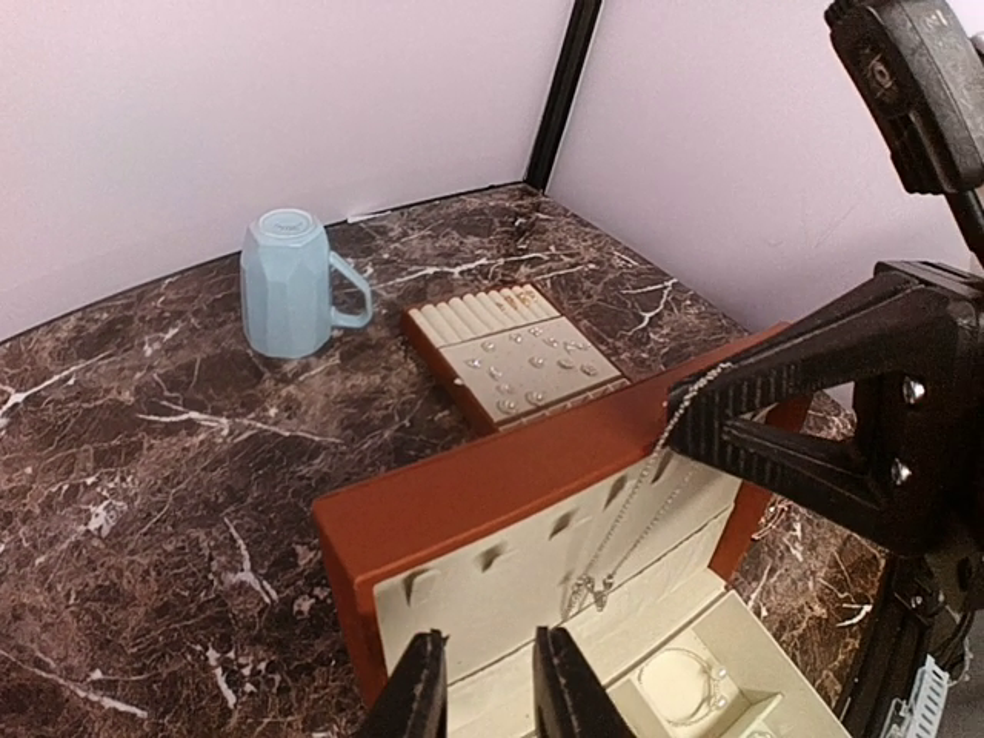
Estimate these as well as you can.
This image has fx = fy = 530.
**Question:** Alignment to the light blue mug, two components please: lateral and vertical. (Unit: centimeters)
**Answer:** left 15.0cm, then up 1.0cm

